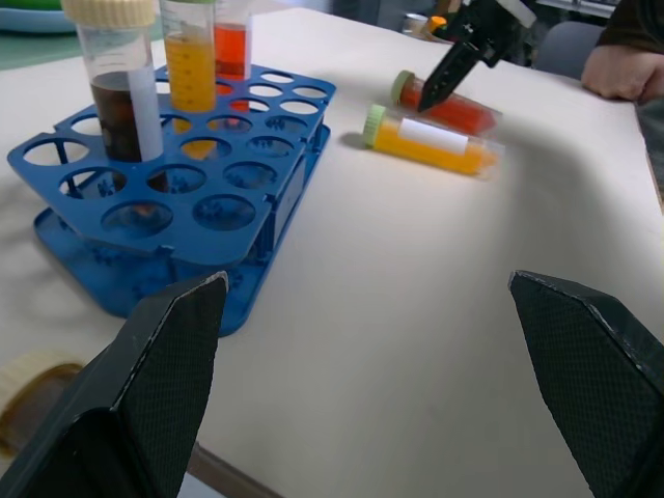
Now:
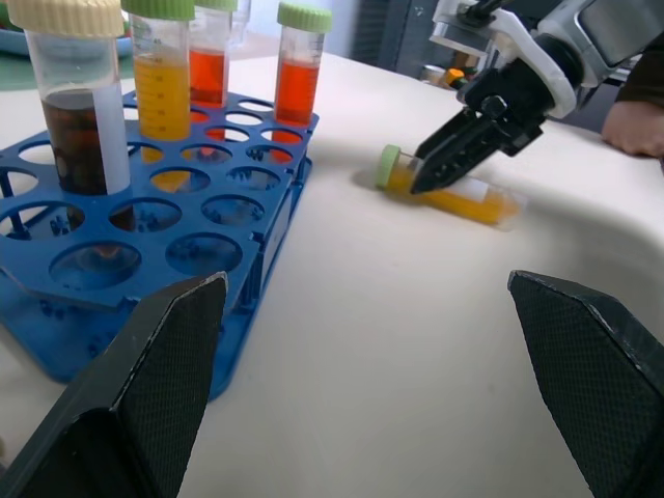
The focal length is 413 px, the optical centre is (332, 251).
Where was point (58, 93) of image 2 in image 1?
[102, 76]
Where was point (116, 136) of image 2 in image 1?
[149, 111]
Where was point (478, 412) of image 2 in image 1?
[464, 326]
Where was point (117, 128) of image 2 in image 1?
[150, 104]
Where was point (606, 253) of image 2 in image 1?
[580, 196]
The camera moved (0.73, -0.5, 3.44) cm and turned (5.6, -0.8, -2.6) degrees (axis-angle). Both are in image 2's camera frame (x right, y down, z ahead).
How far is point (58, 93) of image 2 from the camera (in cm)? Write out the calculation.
Match in image 1: (102, 76)
Lens distortion: small
With the camera's turn undone = (102, 76) rotated by (-5.6, 0.8, 2.6) degrees = (125, 113)
Shift in x = 125 - 58 = 67 px
Pixels from centre = 125 - 332 = -207 px
Depth = (focal length * move right - pixels from centre * move ahead) / shift = (413 * 0.73 - (-207) * 3.44) / 67 = (301.49 - (-712.08)) / 67 = 1013.57 / 67 = 15.1 cm
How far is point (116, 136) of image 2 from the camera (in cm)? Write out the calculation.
Match in image 1: (149, 111)
Lens distortion: small
With the camera's turn undone = (149, 111) rotated by (-5.6, 0.8, 2.6) degrees = (166, 148)
Shift in x = 166 - 116 = 50 px
Pixels from centre = 166 - 332 = -166 px
Depth = (focal length * move right - pixels from centre * move ahead) / shift = (413 * 0.73 - (-166) * 3.44) / 50 = (301.49 - (-571.04)) / 50 = 872.53 / 50 = 17.5 cm
